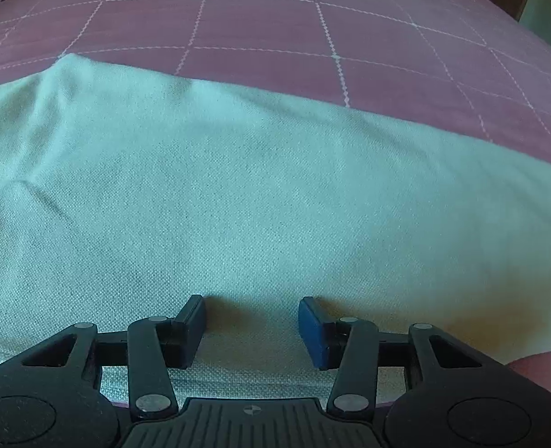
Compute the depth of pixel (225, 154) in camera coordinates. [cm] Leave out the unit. 18.7
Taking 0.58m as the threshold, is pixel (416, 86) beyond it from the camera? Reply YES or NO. NO.
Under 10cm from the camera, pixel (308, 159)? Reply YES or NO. NO.
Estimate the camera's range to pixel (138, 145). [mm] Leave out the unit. 195
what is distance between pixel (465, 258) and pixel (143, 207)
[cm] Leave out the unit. 18.3
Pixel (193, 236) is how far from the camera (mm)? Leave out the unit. 161
